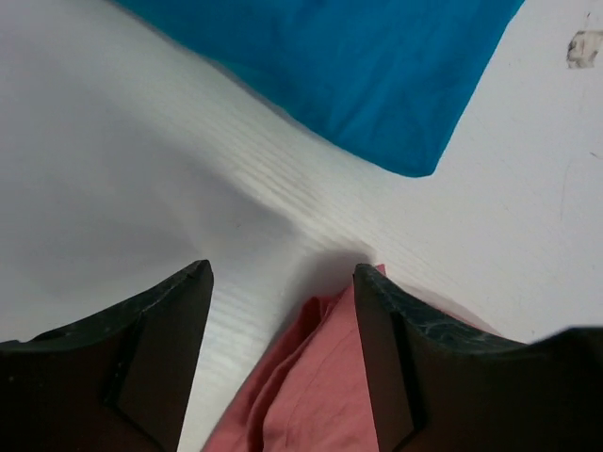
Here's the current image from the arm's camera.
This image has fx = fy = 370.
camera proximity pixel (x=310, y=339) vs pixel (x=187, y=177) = pixel (x=187, y=177)
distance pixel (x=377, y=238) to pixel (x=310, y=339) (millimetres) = 63
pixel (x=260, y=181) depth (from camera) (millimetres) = 166
